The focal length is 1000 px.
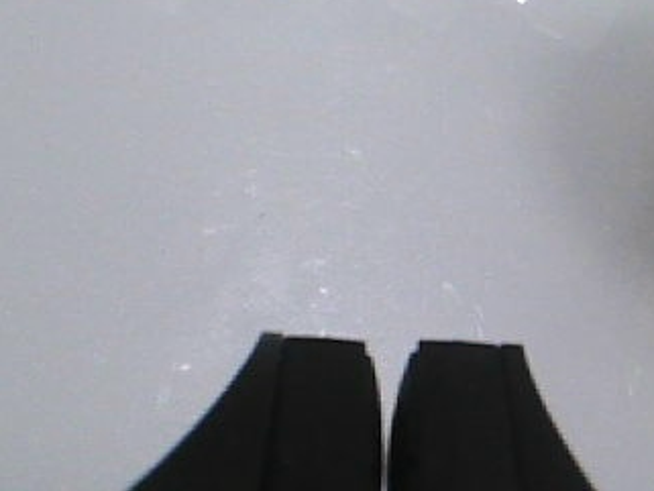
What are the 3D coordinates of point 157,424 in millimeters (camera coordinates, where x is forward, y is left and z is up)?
(407, 67, -71)

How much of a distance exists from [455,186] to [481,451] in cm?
39.3

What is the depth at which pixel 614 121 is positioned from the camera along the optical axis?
505 mm

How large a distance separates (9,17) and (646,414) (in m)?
0.411

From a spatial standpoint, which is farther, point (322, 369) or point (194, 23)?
point (194, 23)

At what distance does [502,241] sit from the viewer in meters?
0.458

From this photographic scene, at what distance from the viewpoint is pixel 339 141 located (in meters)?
0.504

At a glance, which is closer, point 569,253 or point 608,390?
point 608,390

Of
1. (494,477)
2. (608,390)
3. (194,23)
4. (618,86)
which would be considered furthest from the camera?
(194,23)

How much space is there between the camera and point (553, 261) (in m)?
0.448

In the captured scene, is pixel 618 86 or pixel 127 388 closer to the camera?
pixel 127 388

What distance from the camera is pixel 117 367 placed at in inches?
16.72

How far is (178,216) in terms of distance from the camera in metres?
0.477

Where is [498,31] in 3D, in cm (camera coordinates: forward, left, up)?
(55.6, -9.7, 12.1)

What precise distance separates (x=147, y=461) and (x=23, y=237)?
13.6cm

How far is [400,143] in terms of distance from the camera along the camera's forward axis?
0.501 m

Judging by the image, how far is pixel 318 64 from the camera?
1.786 ft

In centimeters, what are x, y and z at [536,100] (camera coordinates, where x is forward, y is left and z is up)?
(51.8, -11.1, 7.6)

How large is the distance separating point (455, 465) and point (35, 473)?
334mm

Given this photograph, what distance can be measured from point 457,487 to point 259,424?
0.065ft

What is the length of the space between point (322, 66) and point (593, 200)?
6.58 inches

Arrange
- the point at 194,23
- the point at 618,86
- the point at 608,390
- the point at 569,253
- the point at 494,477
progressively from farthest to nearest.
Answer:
the point at 194,23 → the point at 618,86 → the point at 569,253 → the point at 608,390 → the point at 494,477

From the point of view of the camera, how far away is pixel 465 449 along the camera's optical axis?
0.095 m
